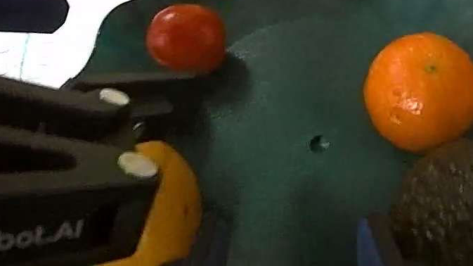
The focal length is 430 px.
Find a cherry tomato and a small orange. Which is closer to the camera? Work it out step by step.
Cherry tomato: pixel (185, 38), depth ≈ 18.3 cm
Small orange: pixel (424, 82), depth ≈ 14.6 cm
Comparison: 14.6 < 18.3
Answer: small orange
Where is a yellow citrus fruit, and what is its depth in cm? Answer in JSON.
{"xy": [174, 215], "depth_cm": 13.9}
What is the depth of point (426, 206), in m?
0.117
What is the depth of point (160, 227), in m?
0.135
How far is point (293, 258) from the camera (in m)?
0.162
